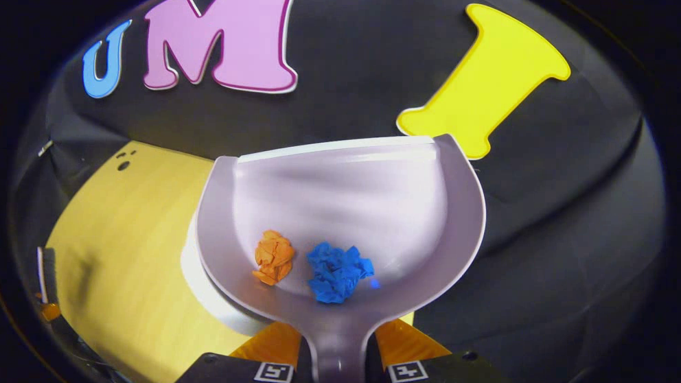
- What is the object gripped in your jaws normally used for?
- Collecting swept-up dirt and rubbish
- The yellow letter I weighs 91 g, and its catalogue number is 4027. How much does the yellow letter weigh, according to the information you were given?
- 91 g
- What's the depth of point (360, 163) in this frame? A rough figure will do. Reply in plain English.
- 16 centimetres, roughly.
- What's the distance between the pale lilac plastic dustpan @ (349, 187) and point (335, 225)? A rough figure will do. Reply in plain English.
- Best guess: 3 centimetres.
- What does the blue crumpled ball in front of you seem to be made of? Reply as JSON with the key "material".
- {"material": "crumpled paper or tissue"}
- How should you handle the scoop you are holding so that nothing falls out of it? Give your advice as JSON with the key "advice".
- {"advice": "Keep it level or tilt the open front edge slightly up, and move it slowly and smoothly."}
- Could you work out the distance between point (360, 163) and point (252, 62)? A rough figure will do. Reply in plain English.
- 27 centimetres
